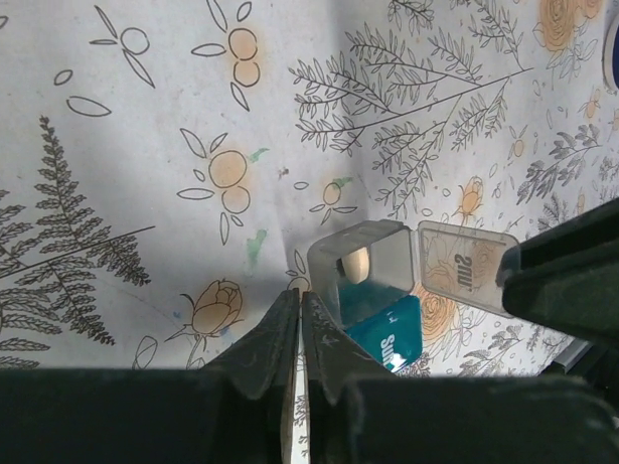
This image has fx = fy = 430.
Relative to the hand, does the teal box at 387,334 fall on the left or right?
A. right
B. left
A.
